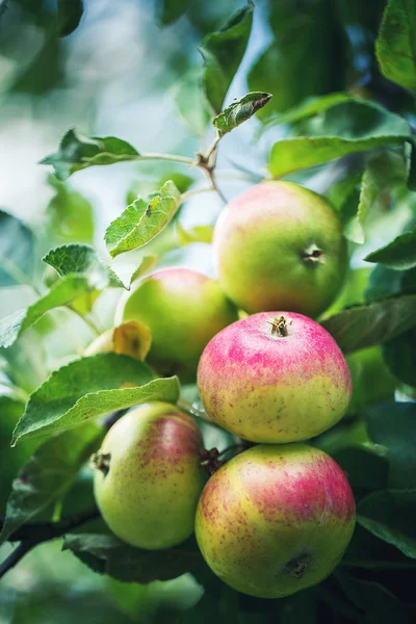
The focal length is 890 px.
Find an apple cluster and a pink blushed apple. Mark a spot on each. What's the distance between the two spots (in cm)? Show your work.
Apple cluster: pixel (244, 397), depth ≈ 37.1 cm
Pink blushed apple: pixel (275, 519), depth ≈ 36.1 cm
Difference in the image plane ≈ 5.0 cm
Depth difference = 37.1 - 36.1 = 1.0 cm
Distance = sqrt(difference in the image plane^2 + depth difference^2) = sqrt(5.0^2 + 1.0^2) = 5.1 cm
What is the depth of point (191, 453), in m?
0.413
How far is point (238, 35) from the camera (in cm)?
45.4
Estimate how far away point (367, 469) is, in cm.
46.8
